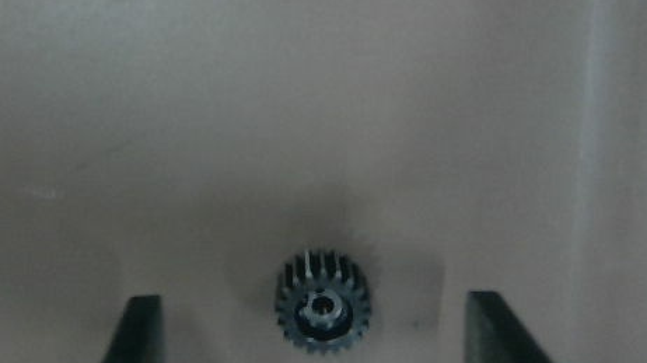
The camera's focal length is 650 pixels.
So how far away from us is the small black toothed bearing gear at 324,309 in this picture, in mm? It's about 152 millimeters away.
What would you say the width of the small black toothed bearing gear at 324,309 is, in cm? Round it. Something like 2 centimeters.
